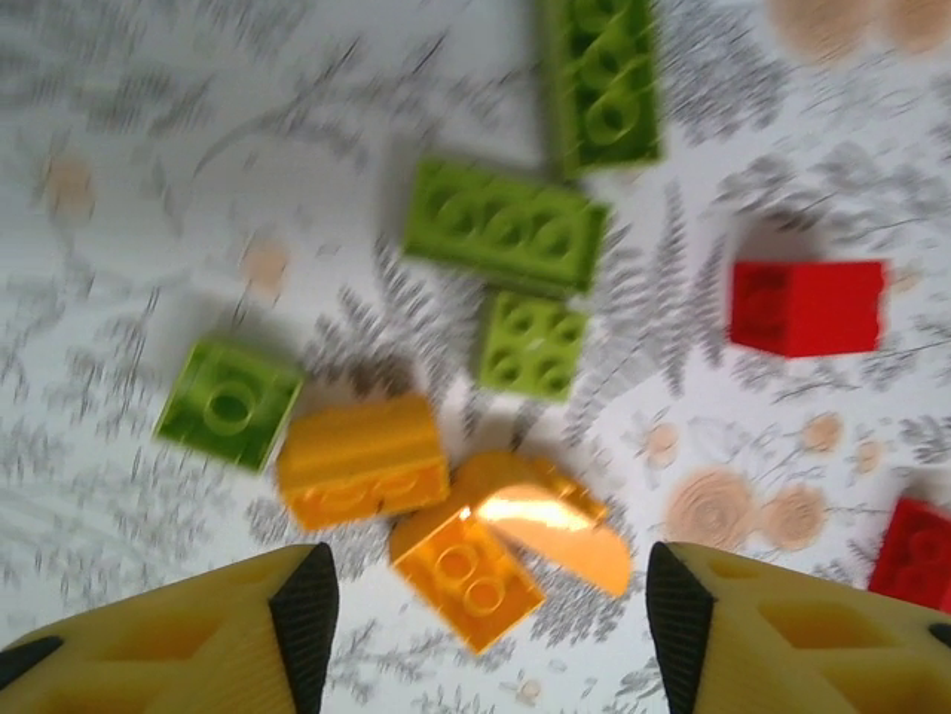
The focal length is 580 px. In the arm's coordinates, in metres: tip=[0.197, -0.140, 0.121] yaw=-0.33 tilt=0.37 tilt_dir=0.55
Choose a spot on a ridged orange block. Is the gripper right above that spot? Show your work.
Ridged orange block: pixel (361, 461)
Where the gripper would land: (425, 433)
Error right in the image ≈ -0.019 m
Error up in the image ≈ -0.006 m
Image right, in the arm's axes = (cos(yaw), sin(yaw)) = (cos(-0.33), sin(-0.33)) = (0.946, -0.324)
Image up, in the arm's axes = (-sin(yaw), cos(yaw)) = (0.324, 0.946)
Move = error right * image right + error up * image up = -0.019 * (0.946, -0.324) + (-0.006) * (0.324, 0.946) = (-0.020, 0.000) m
Goal = tip + move = (0.197, -0.140) + (-0.020, 0.000) = (0.177, -0.140) m
Length of the move = sqrt((-0.020)^2 + 0.000^2) = 0.02000 m
Lined up (within 0.02 m)? 0.02000 >= 0.02, so no
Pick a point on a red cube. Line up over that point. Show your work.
Red cube: pixel (807, 305)
Where the gripper would land: (425, 433)
Error right in the image ≈ 0.127 m
Error up in the image ≈ 0.032 m
Image right, in the arm's axes = (cos(yaw), sin(yaw)) = (cos(-0.33), sin(-0.33)) = (0.946, -0.324)
Image up, in the arm's axes = (-sin(yaw), cos(yaw)) = (0.324, 0.946)
Move = error right * image right + error up * image up = 0.127 * (0.946, -0.324) + 0.032 * (0.324, 0.946) = (0.131, -0.011) m
Goal = tip + move = (0.197, -0.140) + (0.131, -0.011) = (0.328, -0.151) m
Length of the move = sqrt(0.131^2 + (-0.011)^2) = 0.131 m
Lined up already (within 0.02 m)? 0.131 >= 0.02, so no
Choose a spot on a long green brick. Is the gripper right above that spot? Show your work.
Long green brick: pixel (505, 223)
Where the gripper would land: (425, 433)
Error right in the image ≈ 0.030 m
Error up in the image ≈ 0.060 m
Image right, in the arm's axes = (cos(yaw), sin(yaw)) = (cos(-0.33), sin(-0.33)) = (0.946, -0.324)
Image up, in the arm's axes = (-sin(yaw), cos(yaw)) = (0.324, 0.946)
Move = error right * image right + error up * image up = 0.030 * (0.946, -0.324) + 0.060 * (0.324, 0.946) = (0.048, 0.047) m
Goal = tip + move = (0.197, -0.140) + (0.048, 0.047) = (0.245, -0.093) m
Length of the move = sqrt(0.048^2 + 0.047^2) = 0.067 m
Lined up (within 0.02 m)? 0.067 >= 0.02, so no
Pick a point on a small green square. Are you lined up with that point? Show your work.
Small green square: pixel (229, 402)
Where the gripper would land: (425, 433)
Error right in the image ≈ -0.055 m
Error up in the image ≈ 0.010 m
Image right, in the arm's axes = (cos(yaw), sin(yaw)) = (cos(-0.33), sin(-0.33)) = (0.946, -0.324)
Image up, in the arm's axes = (-sin(yaw), cos(yaw)) = (0.324, 0.946)
Move = error right * image right + error up * image up = -0.055 * (0.946, -0.324) + 0.010 * (0.324, 0.946) = (-0.049, 0.027) m
Goal = tip + move = (0.197, -0.140) + (-0.049, 0.027) = (0.148, -0.113) m
Length of the move = sqrt((-0.049)^2 + 0.027^2) = 0.056 m
Lined up (within 0.02 m)? 0.056 >= 0.02, so no
